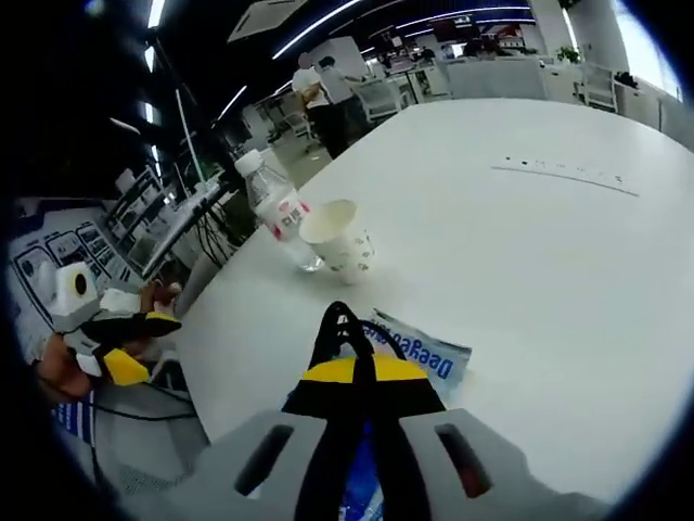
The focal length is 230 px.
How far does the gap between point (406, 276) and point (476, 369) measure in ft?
0.41

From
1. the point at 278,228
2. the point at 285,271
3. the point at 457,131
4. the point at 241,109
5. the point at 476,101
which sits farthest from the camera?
the point at 241,109

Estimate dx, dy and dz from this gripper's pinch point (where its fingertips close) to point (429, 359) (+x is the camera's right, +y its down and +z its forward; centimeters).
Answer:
(4.3, 2.4, 2.7)

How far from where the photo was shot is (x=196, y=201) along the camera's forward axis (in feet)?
1.29

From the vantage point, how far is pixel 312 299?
0.918 feet

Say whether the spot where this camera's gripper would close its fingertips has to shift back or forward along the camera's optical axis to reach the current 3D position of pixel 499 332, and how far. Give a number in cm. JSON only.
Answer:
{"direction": "forward", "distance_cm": 3.3}

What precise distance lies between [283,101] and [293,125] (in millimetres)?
622

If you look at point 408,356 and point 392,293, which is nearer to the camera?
point 408,356

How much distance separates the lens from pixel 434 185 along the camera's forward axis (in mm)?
347

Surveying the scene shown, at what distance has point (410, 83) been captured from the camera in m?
2.79

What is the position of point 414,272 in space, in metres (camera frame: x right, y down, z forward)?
(0.062, 0.020, 0.245)

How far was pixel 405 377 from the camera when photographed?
81 millimetres

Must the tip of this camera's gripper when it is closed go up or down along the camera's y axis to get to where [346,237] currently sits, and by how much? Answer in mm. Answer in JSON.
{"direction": "up", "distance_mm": 72}

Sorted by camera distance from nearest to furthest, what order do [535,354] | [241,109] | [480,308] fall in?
[535,354] < [480,308] < [241,109]

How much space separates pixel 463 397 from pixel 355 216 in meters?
0.19

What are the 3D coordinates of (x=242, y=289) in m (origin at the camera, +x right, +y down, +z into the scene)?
(-0.202, 0.061, 0.364)

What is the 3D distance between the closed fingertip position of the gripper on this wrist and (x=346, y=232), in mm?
115

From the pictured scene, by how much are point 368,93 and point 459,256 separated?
130.27 inches

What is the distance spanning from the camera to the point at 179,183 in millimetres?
975

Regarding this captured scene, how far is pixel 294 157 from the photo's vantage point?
4.34m

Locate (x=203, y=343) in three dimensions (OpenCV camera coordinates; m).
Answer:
(-0.264, 0.152, 0.306)

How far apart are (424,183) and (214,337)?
43.2 centimetres

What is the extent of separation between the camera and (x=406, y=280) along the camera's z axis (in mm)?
242

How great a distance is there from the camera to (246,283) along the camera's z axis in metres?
0.37

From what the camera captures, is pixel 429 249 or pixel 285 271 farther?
pixel 285 271

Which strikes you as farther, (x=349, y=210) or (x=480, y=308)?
(x=349, y=210)

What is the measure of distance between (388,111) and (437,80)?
2.95 metres
